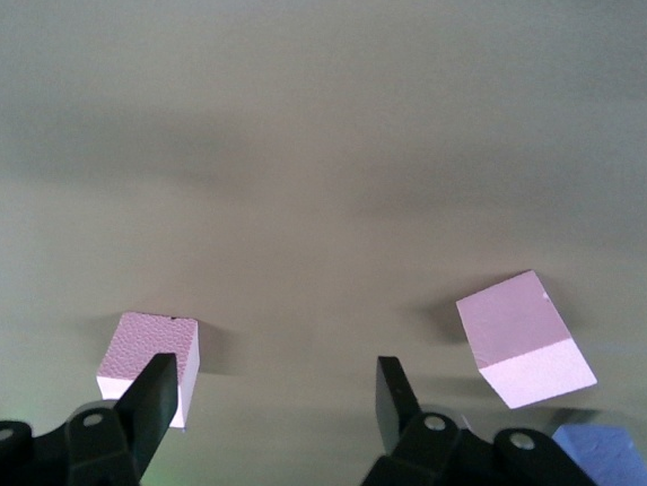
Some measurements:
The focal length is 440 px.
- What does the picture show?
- Two pink blocks and part of a blue one sit on a plain pale surface, with black gripper fingers at the bottom edge.
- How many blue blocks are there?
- Just one
- How far away along the pointing direction is the pink cube near 523,337 from the gripper fingertips (meters)? Format: JSON
- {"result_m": 0.117}
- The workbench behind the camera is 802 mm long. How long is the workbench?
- The workbench is 802 mm long.
- Tell me whether the pink cube near 523,337 is left or right of the end effector. Format: JSON
- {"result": "right"}
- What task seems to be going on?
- Picking up foam-like blocks
